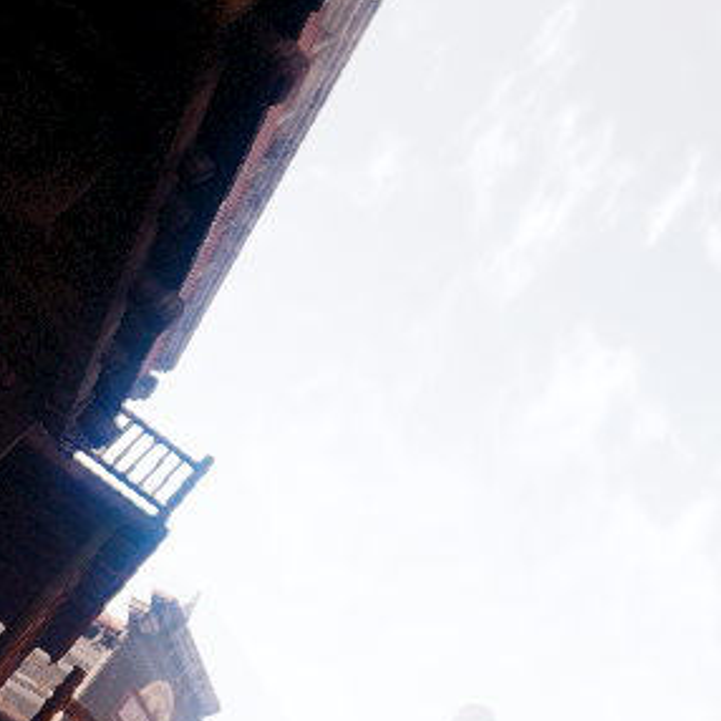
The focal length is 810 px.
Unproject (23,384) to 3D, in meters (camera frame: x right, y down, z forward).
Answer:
(-2.44, 0.12, 6.38)

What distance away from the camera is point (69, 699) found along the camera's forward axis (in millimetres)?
11263

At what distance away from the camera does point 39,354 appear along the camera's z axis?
632 cm

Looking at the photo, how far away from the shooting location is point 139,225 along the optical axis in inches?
156

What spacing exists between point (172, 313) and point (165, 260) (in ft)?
0.98

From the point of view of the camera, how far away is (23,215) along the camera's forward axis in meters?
3.48

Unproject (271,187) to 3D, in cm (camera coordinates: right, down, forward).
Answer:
(-184, -386, 1750)

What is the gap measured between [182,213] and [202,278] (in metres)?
16.8

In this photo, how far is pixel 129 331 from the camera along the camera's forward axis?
5.39 metres

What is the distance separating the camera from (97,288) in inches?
180

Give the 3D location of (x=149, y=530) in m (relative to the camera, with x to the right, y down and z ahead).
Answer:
(-2.54, 2.02, 10.71)

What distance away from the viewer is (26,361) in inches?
251

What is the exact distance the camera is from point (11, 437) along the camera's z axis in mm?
6193

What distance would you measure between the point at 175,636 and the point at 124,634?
2908 millimetres

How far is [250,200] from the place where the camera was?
17.7 meters
